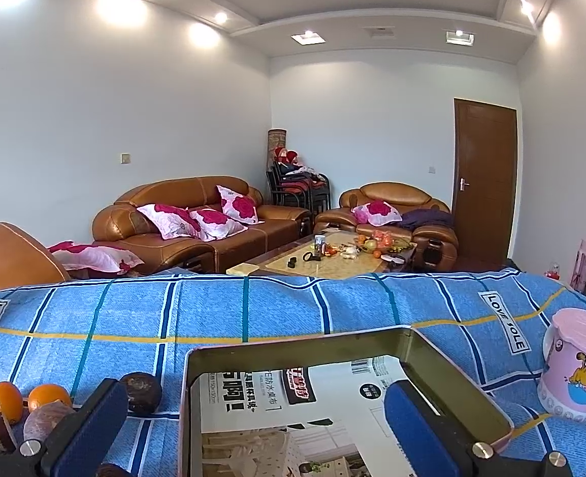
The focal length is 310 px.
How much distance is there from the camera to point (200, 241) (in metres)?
2.069

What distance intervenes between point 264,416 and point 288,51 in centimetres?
488.9

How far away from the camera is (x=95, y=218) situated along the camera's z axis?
84.83 inches

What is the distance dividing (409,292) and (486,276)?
15.6cm

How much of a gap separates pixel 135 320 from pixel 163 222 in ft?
6.539

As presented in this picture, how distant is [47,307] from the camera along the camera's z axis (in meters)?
0.263

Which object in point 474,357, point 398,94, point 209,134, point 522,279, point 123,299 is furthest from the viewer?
point 398,94

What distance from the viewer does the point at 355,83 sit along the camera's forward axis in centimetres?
396.6

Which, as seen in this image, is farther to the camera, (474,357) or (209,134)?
(209,134)

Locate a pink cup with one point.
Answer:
(584, 365)

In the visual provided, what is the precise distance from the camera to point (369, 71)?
3855mm

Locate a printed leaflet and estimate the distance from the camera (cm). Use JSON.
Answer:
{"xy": [302, 429], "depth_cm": 19.7}

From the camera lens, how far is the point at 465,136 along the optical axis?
11.522 feet

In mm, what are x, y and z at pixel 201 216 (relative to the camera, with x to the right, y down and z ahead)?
(-732, -186, 2449)

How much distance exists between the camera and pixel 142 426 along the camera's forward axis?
0.597 ft

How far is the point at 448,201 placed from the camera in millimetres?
3736

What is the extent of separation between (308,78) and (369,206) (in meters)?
2.223

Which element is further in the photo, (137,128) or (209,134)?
(209,134)

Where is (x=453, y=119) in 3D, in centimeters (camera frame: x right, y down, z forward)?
(213.4, -163.3, 353.5)
